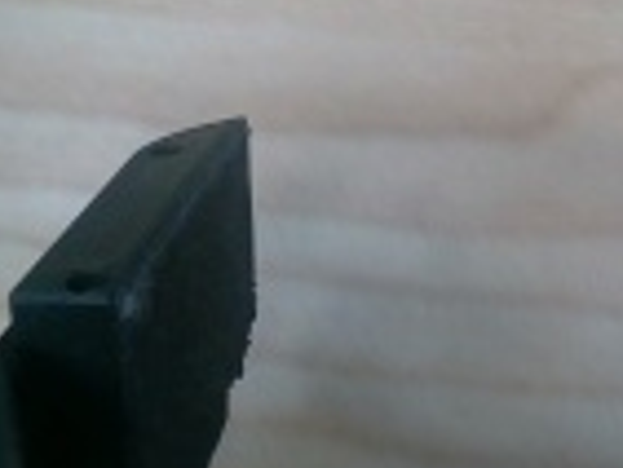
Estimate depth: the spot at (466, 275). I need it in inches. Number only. 4.8
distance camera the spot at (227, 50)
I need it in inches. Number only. 5.6
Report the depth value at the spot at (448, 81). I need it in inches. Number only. 5.2
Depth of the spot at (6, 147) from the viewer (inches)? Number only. 5.6
